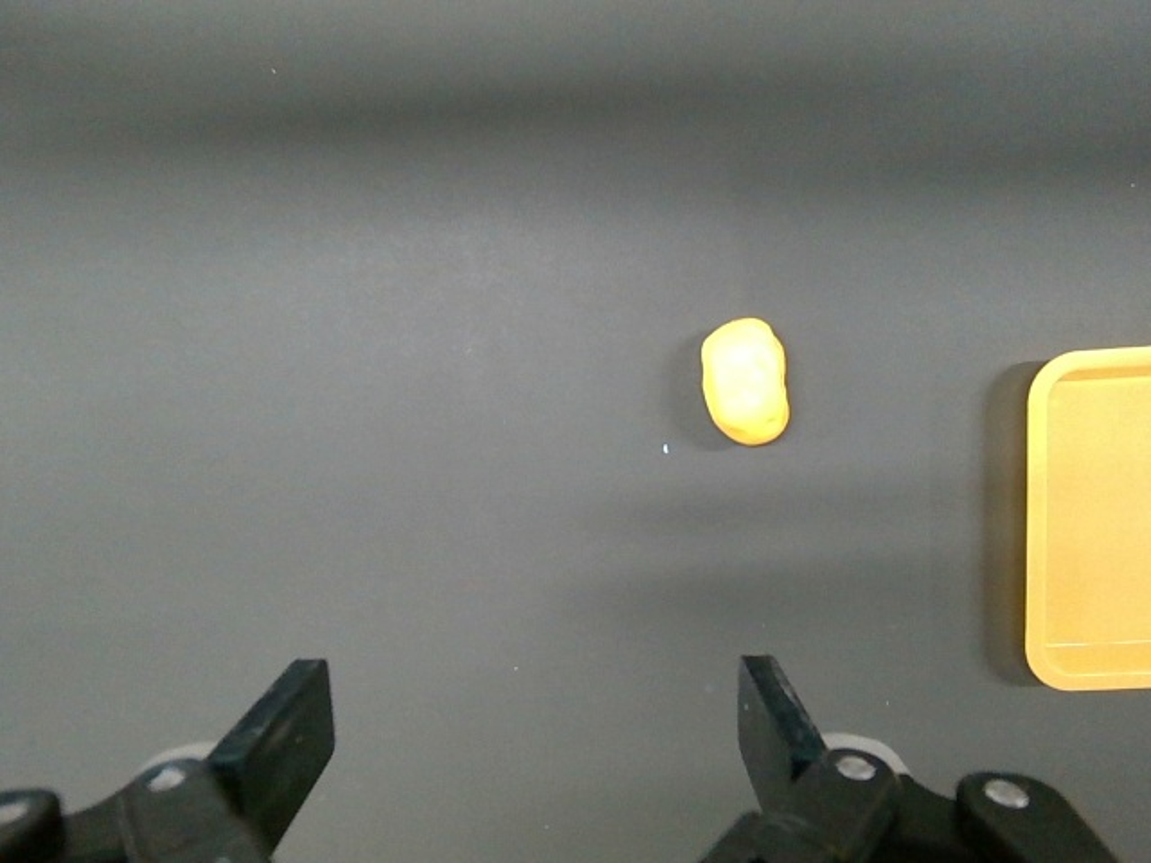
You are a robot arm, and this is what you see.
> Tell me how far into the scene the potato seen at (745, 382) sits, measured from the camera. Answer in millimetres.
It's roughly 500 millimetres from the lens.
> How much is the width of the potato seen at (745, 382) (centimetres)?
roughly 6.2 centimetres
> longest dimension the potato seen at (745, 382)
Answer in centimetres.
About 9.5 centimetres.
